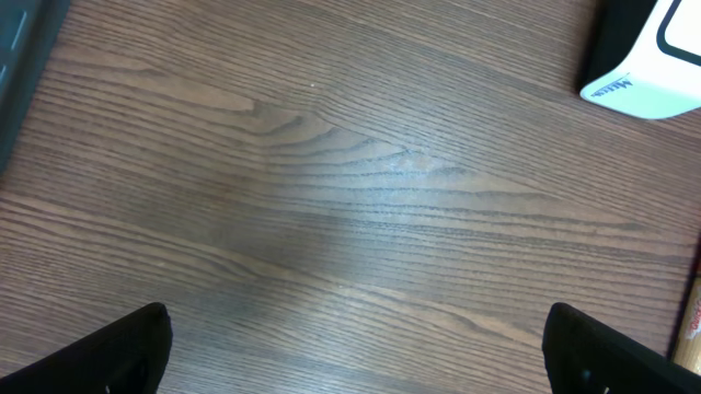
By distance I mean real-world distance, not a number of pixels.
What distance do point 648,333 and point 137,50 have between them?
52.3cm

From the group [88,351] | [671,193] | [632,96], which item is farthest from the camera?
[671,193]

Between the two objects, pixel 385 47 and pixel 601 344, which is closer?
pixel 601 344

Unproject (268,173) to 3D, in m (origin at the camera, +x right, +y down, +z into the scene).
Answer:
(-0.068, -0.020, 0.292)

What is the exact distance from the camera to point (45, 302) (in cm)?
27.1

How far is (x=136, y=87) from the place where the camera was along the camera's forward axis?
0.910 ft

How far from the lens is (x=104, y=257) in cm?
27.6

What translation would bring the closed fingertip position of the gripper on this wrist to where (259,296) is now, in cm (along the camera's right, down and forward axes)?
(-7.5, 4.7, 19.7)

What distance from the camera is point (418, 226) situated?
309 millimetres

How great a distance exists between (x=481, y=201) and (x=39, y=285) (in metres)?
0.363

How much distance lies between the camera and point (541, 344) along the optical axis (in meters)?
0.089

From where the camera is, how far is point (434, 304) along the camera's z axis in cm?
31.2

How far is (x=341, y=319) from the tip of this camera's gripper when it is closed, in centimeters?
21.8

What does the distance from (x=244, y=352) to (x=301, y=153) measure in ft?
0.561

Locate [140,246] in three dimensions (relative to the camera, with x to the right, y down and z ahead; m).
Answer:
(-0.167, 0.038, 0.279)

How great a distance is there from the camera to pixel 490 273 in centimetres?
31.8

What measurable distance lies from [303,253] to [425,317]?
4.76 inches

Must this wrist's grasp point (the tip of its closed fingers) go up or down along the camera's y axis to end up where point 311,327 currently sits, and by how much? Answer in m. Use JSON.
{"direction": "down", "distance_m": 0.075}

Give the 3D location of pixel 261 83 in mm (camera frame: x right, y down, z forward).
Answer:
(-74, -94, 290)

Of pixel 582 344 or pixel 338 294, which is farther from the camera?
pixel 338 294

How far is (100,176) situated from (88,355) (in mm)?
257

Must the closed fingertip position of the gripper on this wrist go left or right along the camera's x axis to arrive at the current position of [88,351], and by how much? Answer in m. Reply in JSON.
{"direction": "left", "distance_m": 0.050}

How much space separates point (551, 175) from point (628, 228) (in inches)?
3.75

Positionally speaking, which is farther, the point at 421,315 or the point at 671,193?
the point at 671,193

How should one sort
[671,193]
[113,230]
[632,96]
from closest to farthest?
[113,230] < [632,96] < [671,193]

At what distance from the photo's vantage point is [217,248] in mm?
287

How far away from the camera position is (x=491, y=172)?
1.040 ft
